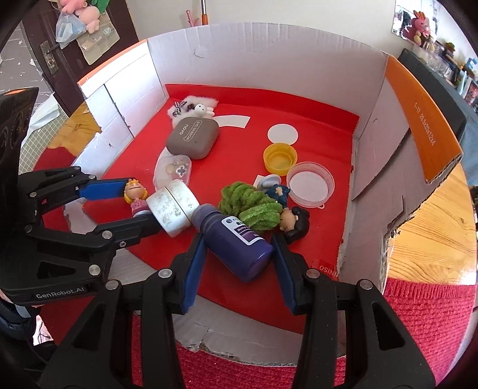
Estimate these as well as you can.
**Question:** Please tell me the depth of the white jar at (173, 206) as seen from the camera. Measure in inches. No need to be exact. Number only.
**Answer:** 5

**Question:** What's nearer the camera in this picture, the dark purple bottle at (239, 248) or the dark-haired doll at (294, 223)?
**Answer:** dark purple bottle

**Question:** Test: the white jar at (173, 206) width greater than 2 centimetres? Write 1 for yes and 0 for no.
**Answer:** 1

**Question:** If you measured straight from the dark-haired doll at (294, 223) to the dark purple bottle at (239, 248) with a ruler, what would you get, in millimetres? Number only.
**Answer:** 44

